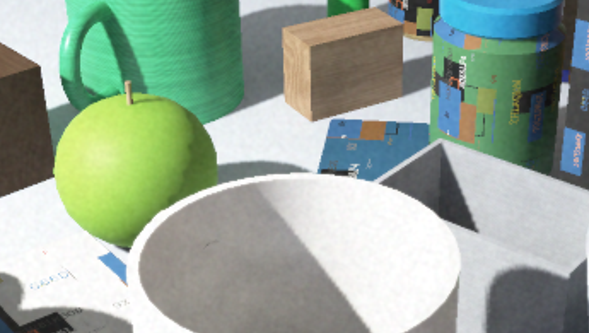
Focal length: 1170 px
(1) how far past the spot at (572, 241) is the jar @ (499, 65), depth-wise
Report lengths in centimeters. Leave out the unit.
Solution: 7.3
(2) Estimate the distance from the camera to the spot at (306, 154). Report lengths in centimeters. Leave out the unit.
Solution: 60.1
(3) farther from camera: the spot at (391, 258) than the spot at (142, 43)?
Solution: no
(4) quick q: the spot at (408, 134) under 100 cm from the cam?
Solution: yes
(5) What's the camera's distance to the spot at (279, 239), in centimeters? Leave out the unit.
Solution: 37.4
